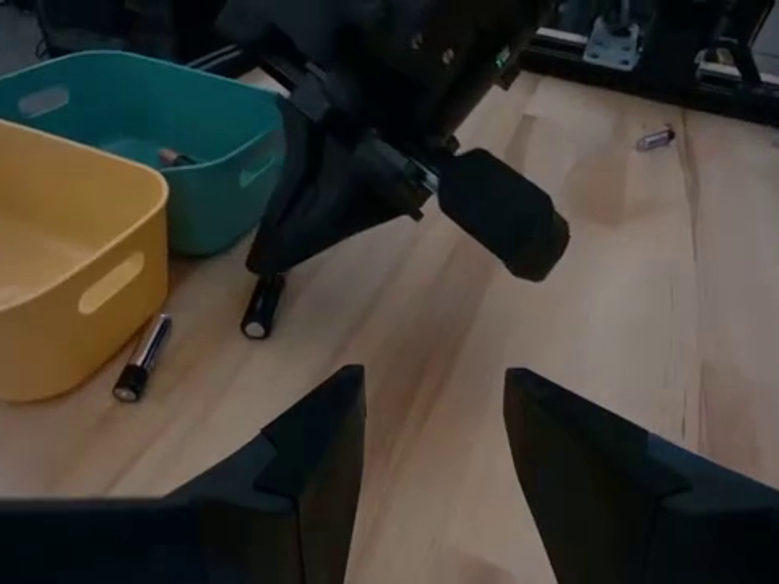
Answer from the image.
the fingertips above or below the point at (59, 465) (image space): Above.
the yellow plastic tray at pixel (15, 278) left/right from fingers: Left by 19.3 centimeters.
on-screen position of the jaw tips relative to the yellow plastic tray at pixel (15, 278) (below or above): Below.
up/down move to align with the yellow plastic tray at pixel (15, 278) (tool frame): Down by 2.4 centimeters.
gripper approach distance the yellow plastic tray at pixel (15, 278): 14.7 centimeters.
